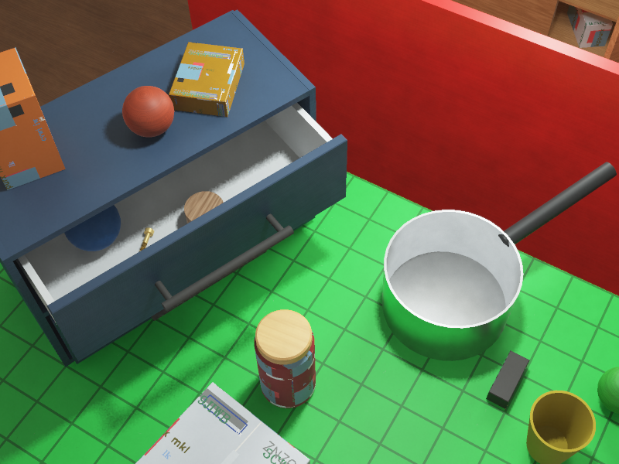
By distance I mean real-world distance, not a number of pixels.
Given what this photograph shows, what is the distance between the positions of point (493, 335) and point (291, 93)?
0.386 m

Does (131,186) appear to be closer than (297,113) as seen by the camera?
Yes

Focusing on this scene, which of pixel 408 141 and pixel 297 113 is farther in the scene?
pixel 408 141

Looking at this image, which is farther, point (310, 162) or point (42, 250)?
point (42, 250)

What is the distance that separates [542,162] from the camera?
133.3 cm

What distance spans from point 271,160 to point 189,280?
211 mm

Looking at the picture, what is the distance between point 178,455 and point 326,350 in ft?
0.783

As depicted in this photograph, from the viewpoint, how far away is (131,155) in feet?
3.160

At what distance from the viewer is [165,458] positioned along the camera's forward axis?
0.971 m

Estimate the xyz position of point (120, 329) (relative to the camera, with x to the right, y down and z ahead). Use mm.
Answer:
(-211, 109, 966)

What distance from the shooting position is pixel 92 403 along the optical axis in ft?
3.522

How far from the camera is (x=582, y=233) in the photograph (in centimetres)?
140.7

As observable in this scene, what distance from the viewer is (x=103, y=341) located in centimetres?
96.1

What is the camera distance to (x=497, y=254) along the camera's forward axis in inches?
44.21

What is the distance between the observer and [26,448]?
104.3cm

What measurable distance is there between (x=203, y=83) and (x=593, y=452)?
63.0 cm

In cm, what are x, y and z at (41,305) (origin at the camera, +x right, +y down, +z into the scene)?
(-31.0, 8.5, 100.0)

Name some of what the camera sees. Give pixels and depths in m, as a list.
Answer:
- cup (559, 427): 1.035 m
- pot (462, 274): 1.161 m
